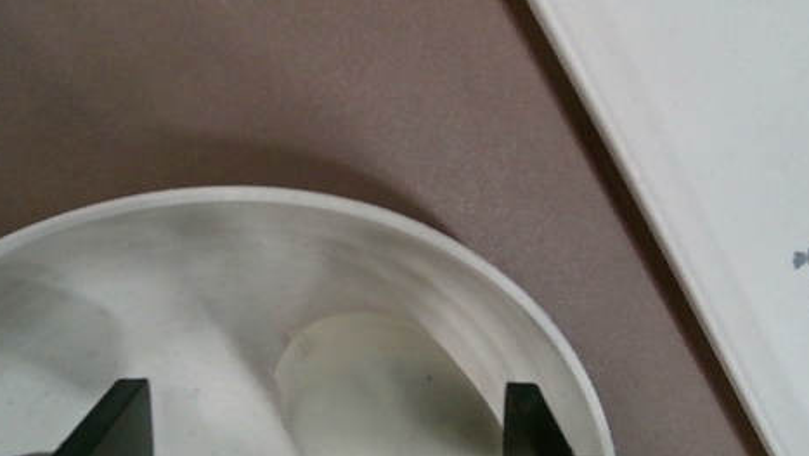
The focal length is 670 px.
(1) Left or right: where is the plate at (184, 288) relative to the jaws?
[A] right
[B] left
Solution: [B]
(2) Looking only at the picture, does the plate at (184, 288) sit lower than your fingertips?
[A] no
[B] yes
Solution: [A]
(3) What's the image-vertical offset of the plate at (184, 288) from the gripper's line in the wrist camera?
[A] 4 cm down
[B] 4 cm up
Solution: [B]
